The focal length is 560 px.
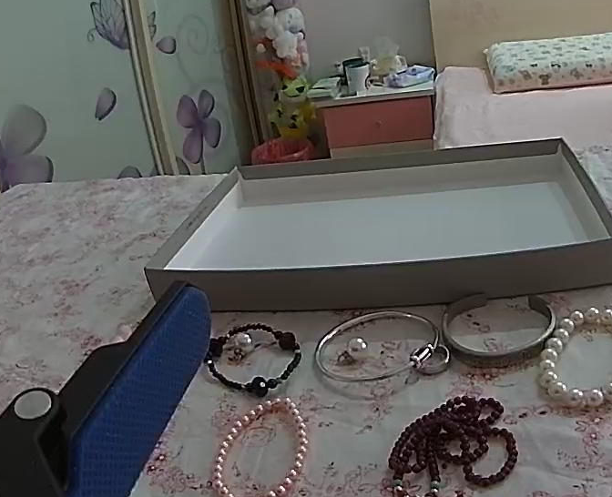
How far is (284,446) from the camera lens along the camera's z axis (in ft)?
0.898

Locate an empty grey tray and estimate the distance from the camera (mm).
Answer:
[392,286], 352 mm

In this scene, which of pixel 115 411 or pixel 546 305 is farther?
pixel 546 305

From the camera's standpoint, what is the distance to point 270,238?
0.486 m

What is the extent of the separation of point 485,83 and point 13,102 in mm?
1616

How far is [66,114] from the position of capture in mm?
1411

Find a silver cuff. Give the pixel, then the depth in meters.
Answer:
(501, 327), 0.320 meters

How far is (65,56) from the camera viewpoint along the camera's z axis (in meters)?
1.386

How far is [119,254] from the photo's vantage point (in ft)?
1.686

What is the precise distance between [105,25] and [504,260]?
5.161 ft

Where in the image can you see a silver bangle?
(378, 345)

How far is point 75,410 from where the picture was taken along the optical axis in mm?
80

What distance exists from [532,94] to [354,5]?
37.47 inches

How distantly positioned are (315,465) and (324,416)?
1.36 inches

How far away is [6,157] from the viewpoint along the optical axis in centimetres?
119.5

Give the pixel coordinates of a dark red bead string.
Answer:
(455, 445)

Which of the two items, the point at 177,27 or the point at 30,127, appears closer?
the point at 30,127

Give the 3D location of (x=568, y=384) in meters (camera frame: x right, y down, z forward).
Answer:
(0.129, 0.075, 0.262)

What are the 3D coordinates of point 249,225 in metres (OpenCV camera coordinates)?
(-0.051, -0.020, 0.517)

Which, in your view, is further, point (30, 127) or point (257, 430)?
point (30, 127)

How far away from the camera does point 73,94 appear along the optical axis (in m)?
1.437
